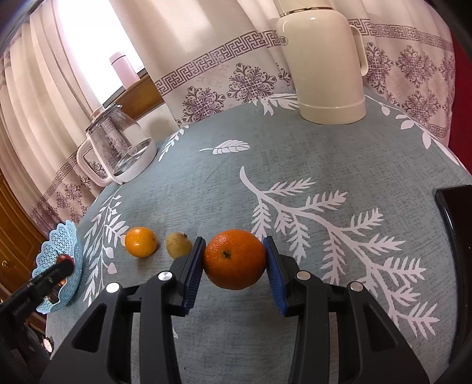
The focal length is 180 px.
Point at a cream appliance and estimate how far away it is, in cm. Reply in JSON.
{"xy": [125, 149], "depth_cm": 39.9}
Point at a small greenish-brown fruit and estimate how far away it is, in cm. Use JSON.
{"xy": [179, 245], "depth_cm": 16.2}
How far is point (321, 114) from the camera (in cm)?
23.5
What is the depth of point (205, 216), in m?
0.202
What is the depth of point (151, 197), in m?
0.285
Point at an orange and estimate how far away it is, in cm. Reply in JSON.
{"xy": [235, 255], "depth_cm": 9.7}
